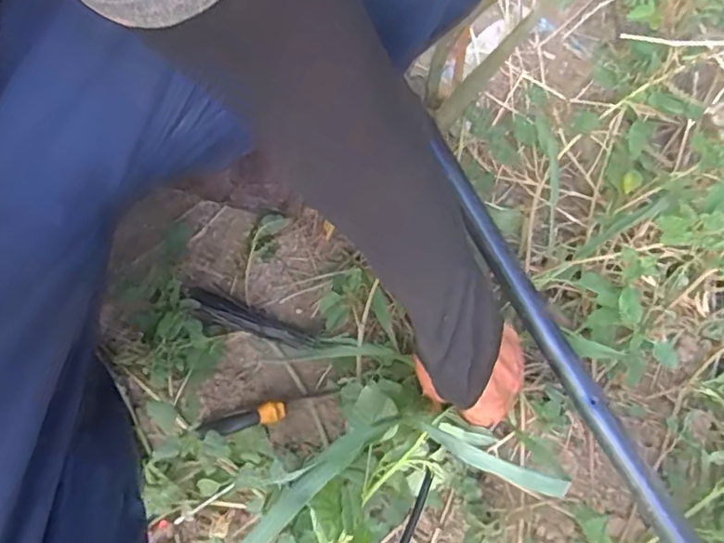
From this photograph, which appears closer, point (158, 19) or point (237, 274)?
point (158, 19)

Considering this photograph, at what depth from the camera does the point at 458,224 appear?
35.1cm

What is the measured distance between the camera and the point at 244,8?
26.2 cm

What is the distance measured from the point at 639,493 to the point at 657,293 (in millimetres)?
237

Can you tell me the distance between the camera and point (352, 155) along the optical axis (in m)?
0.308

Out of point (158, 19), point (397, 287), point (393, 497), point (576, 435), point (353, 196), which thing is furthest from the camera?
point (576, 435)

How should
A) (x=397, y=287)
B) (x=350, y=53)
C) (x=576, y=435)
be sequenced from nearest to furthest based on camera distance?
(x=350, y=53) → (x=397, y=287) → (x=576, y=435)

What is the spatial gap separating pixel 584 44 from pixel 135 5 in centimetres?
65.8

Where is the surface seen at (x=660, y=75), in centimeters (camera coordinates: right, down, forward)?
(28.5, -18.7, 55.9)

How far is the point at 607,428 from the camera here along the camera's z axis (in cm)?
47.8

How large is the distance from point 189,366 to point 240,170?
20.1 centimetres

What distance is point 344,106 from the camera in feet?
0.956

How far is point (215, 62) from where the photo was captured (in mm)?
285

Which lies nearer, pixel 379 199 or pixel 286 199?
pixel 379 199

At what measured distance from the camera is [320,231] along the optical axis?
63.5 cm

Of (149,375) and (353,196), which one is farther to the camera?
(149,375)

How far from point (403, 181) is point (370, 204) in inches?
0.87

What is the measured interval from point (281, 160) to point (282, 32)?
0.070m

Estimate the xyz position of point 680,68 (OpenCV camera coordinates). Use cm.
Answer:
(31.2, -19.8, 57.2)

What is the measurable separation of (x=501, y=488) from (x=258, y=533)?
316mm

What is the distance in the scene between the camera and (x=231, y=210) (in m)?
0.635

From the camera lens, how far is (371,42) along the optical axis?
0.263 m

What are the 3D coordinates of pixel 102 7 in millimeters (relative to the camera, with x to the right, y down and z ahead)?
(-91, -92, 205)
